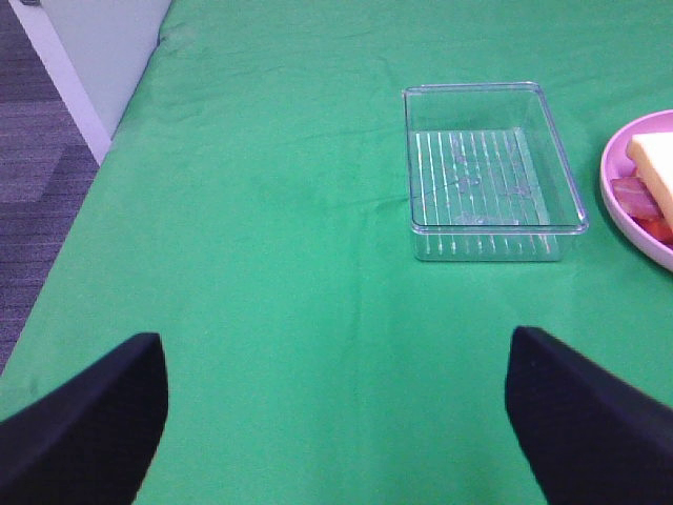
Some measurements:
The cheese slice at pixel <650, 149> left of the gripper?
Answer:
no
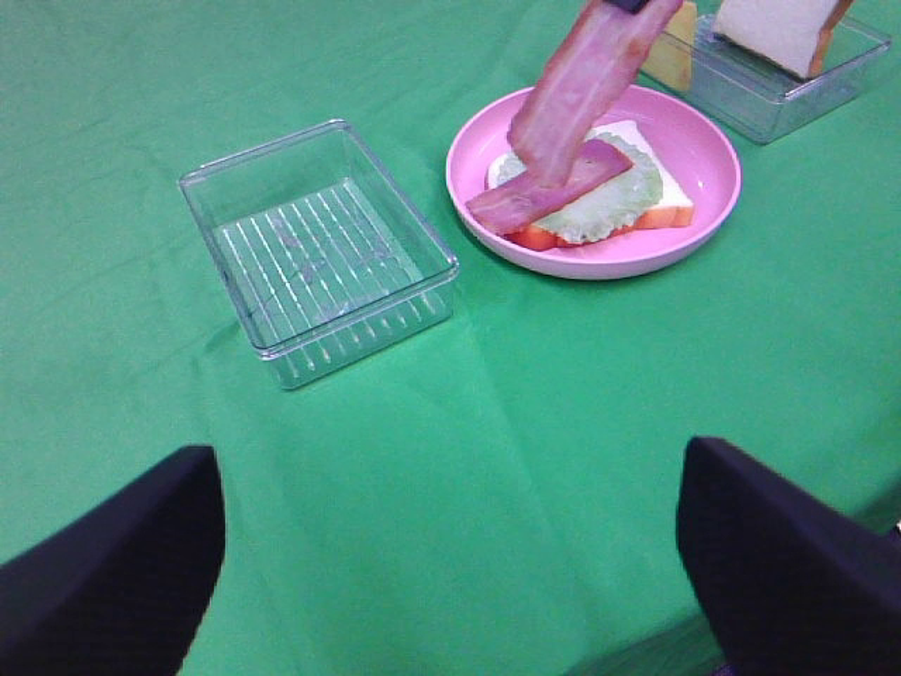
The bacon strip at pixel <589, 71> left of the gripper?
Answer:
no
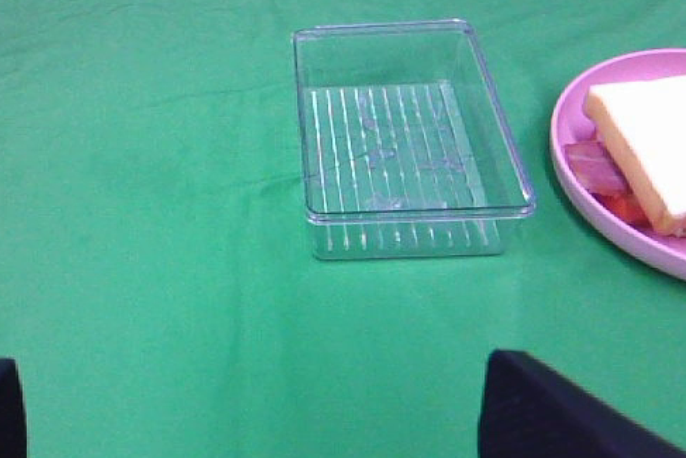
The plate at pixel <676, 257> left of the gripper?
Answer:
no
